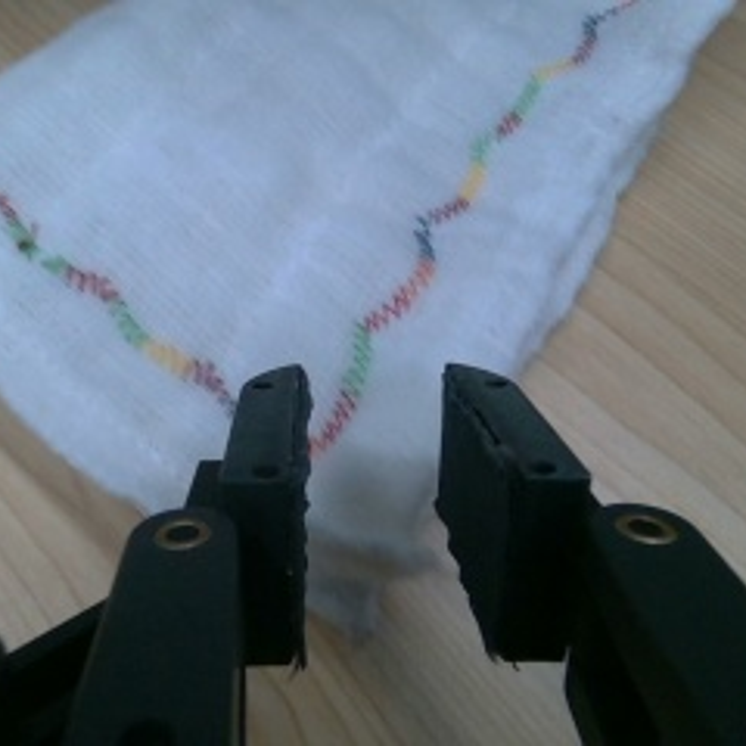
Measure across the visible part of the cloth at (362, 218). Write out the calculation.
Physical size ~ 14.6 cm
Edge pixels: (48, 46), (555, 324)
Apparent size = sqrt((555 - 48)**2 + (324 - 46)**2) = 578 px
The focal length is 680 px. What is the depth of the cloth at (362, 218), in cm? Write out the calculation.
Distance from the camera = focal length * physical size / apparent size = 680 * 14.6 / 578 = 17.2 cm
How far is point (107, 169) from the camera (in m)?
0.156
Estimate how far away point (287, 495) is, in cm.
7.0
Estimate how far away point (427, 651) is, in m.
0.122
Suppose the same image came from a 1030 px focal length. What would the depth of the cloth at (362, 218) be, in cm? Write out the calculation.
Distance from the camera = focal length * physical size / apparent size = 1030 * 14.6 / 578 = 26.0 cm
